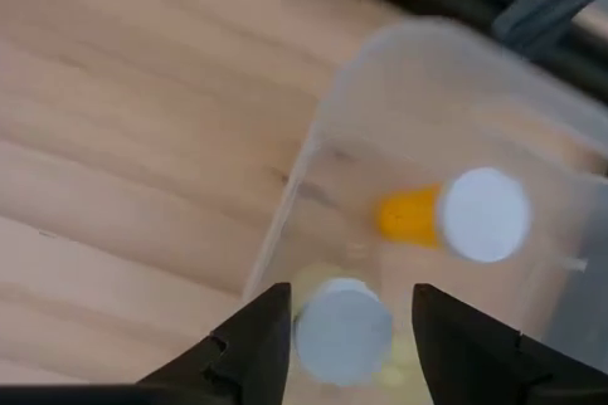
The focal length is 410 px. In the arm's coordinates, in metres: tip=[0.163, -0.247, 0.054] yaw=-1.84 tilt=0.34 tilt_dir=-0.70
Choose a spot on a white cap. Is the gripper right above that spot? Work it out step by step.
White cap: at (341, 327)
Spot straight below the gripper: (359, 297)
Error right in the picture ≈ -0.005 m
Error up in the picture ≈ -0.009 m
Picture right, in the arm's axes = (cos(yaw), sin(yaw)) = (cos(-1.84), sin(-1.84)) = (-0.266, -0.964)
Picture up, in the arm's axes = (-sin(yaw), cos(yaw)) = (0.964, -0.266)
Move = error right × picture right + error up × picture up = -0.005 × (-0.266, -0.964) + (-0.009) × (0.964, -0.266) = (-0.007, 0.007) m
New position = tip + move = (0.163, -0.247) + (-0.007, 0.007) = (0.156, -0.240) m
Distance to move = √((-0.007)² + 0.007²) = 0.010 m
Lined up (within 0.02 m)? 0.010 < 0.02, so yes
